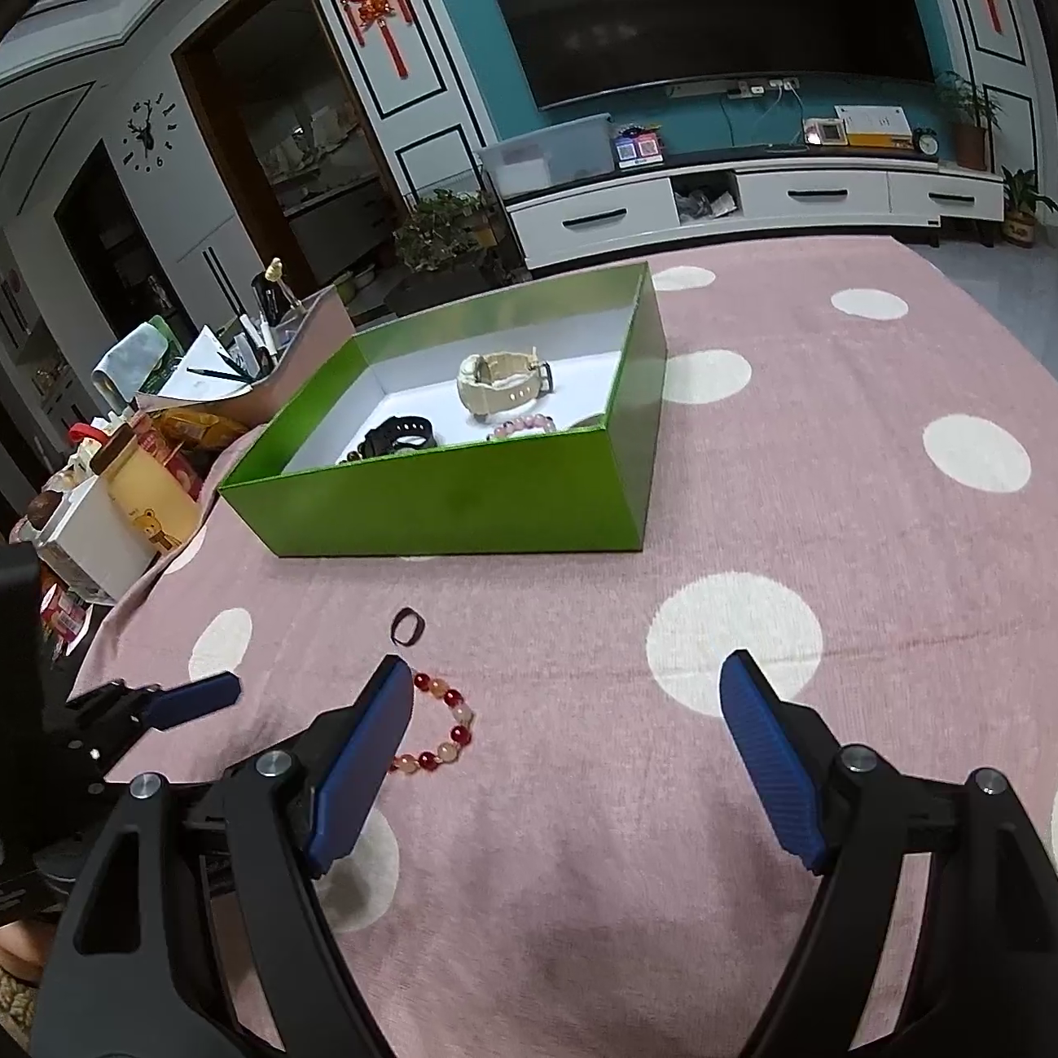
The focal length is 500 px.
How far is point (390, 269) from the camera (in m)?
3.206
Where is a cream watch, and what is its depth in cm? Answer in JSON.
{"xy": [515, 384], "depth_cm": 33.7}
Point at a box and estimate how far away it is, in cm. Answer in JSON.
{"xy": [569, 490], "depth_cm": 21.8}
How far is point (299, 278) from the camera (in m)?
2.266
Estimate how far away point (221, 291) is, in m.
2.154
